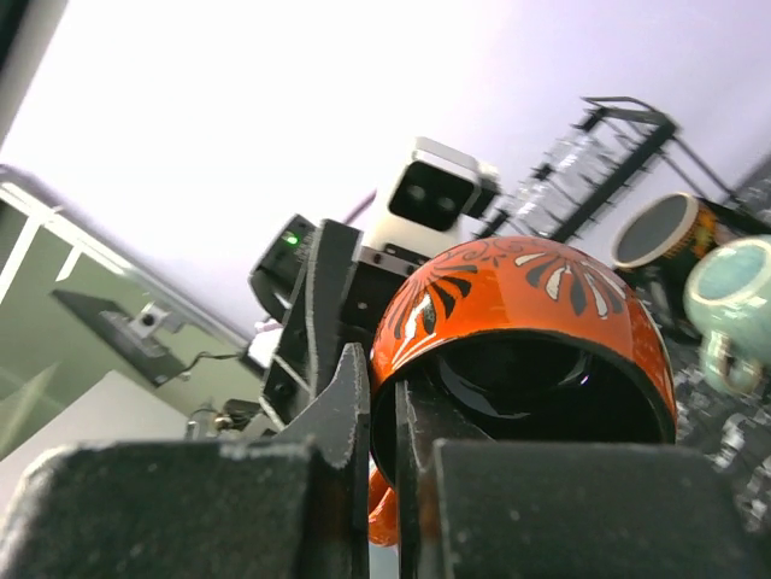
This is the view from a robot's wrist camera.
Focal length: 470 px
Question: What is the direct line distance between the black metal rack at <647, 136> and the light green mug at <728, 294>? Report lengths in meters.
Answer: About 0.15 m.

